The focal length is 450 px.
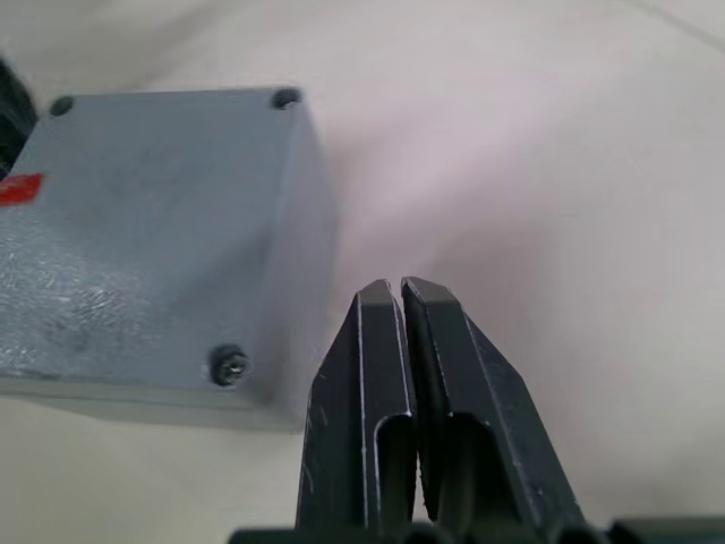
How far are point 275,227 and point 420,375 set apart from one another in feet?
0.157

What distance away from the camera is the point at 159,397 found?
0.092 metres

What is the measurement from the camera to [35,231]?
102mm

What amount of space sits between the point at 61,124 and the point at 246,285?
0.077m

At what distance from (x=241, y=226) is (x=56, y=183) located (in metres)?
0.052

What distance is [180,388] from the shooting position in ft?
0.269

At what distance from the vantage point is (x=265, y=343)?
9.0 cm

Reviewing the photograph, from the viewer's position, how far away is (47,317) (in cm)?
9.1

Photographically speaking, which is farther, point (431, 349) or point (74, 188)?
point (74, 188)

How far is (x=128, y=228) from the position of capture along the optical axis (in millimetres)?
101

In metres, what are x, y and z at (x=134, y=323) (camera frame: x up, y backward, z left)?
(-0.011, -0.089, 0.046)

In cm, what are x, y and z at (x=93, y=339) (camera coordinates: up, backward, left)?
(-1.4, -8.8, 5.4)

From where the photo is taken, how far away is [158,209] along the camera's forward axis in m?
0.103

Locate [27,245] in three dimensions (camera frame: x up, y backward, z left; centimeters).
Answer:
(0.5, -10.0, 7.7)

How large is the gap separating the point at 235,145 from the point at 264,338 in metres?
0.050

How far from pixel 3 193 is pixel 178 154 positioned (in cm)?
4.4

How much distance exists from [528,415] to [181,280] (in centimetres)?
7.1

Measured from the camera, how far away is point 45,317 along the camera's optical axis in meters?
0.091

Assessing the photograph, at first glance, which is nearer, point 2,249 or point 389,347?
point 389,347

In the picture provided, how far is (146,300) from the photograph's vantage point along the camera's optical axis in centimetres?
9.1
